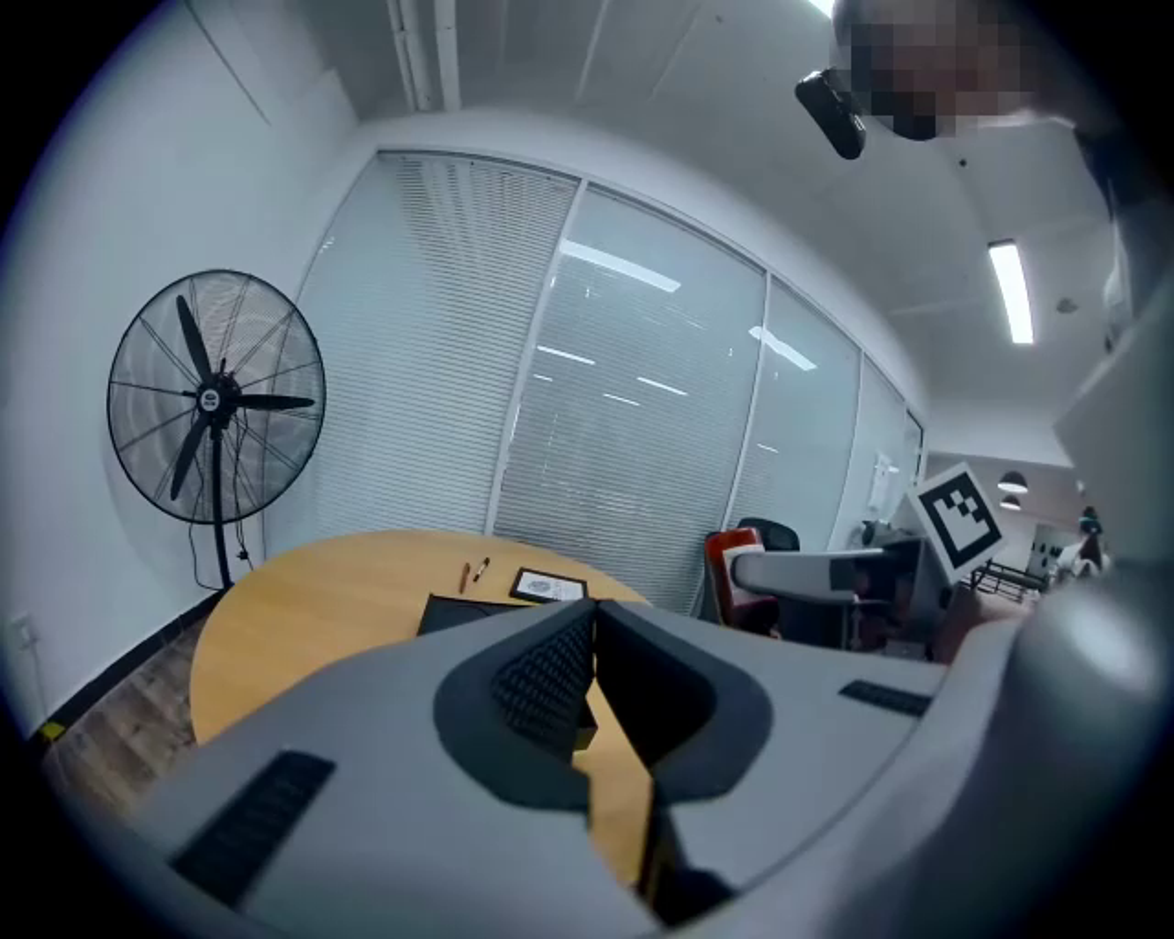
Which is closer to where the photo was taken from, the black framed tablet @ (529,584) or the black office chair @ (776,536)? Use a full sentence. Checking the black framed tablet @ (529,584) against the black office chair @ (776,536), the one with less depth is the black framed tablet.
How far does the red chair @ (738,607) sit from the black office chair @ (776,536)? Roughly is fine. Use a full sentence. As the crow flies, the black office chair @ (776,536) to the red chair @ (738,607) is 122 cm.
